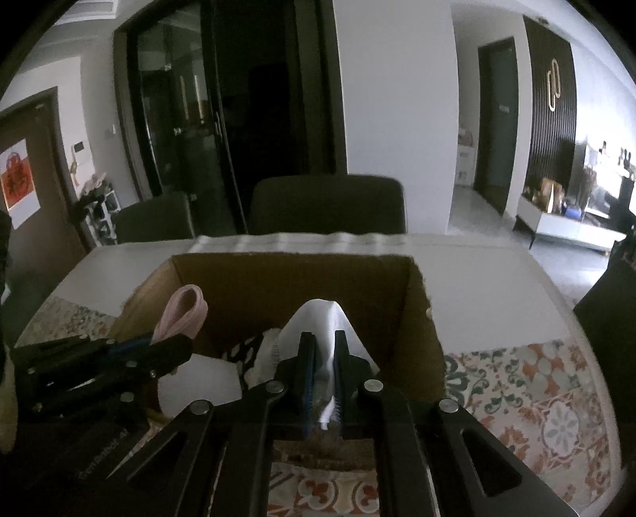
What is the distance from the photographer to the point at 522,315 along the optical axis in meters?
0.292

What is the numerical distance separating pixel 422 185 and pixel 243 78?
1.226 m

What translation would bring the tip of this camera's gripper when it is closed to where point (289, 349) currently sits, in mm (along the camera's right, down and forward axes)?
(-20, 7, 7)

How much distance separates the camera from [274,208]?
559 mm

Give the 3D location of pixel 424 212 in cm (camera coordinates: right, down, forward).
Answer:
(58.8, -34.9, 129.0)

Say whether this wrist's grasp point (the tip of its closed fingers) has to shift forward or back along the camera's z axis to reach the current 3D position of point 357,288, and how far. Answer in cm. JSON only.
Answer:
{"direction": "forward", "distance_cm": 7.3}

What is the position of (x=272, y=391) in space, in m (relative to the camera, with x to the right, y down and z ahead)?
(-0.017, 0.041, 0.077)

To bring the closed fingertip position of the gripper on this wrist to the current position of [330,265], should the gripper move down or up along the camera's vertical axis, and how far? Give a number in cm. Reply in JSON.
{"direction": "up", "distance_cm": 4.3}

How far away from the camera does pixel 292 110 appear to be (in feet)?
3.903

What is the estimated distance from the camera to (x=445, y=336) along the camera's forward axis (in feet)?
0.957

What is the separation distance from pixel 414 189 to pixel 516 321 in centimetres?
109.2

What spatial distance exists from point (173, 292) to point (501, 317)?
43.8cm

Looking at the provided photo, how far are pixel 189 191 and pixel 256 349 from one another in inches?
68.37

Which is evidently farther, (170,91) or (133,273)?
(170,91)

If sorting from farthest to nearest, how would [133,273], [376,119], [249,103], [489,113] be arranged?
[489,113], [249,103], [376,119], [133,273]

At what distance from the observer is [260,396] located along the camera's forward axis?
0.074m

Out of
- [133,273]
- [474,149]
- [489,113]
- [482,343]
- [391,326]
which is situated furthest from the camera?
[474,149]

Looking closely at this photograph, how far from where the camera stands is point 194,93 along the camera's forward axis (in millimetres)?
1084

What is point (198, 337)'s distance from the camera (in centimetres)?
26.1

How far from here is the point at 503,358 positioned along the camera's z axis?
245 mm

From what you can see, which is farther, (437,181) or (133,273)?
(437,181)

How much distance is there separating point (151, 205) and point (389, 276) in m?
0.752

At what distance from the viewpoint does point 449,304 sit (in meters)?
0.336

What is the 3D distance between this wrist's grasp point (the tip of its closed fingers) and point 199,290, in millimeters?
86

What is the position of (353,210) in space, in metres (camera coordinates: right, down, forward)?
(0.071, -0.140, 0.523)

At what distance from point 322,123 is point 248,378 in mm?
1382

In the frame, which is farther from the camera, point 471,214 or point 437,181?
point 471,214
